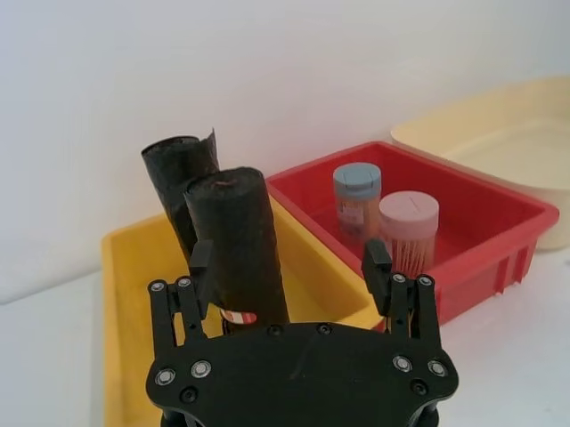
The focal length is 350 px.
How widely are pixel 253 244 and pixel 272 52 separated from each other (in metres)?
0.271

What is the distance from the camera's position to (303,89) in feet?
1.420

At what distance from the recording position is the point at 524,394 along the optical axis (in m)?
0.240

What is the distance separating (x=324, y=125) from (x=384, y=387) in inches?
15.88

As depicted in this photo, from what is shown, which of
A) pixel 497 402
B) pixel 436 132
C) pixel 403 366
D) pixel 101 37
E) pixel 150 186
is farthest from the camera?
pixel 436 132

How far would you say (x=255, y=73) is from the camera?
1.302ft

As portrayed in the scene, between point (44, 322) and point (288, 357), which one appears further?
point (44, 322)

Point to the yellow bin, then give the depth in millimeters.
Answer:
(134, 294), 349 millimeters

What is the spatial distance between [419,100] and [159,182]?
421 millimetres

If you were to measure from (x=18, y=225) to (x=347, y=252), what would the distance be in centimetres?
33.6

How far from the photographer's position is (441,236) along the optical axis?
387 millimetres

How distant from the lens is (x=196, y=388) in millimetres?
99

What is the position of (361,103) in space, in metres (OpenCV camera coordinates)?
(0.103, -0.144, 0.483)

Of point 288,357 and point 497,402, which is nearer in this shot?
point 288,357

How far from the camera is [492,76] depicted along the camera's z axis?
1.888 feet

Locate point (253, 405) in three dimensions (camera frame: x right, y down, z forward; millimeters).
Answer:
(-9, 53, 94)

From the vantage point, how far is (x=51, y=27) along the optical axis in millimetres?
298

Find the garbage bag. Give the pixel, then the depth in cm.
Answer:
(239, 241), 20.8 cm

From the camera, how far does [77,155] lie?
347 mm
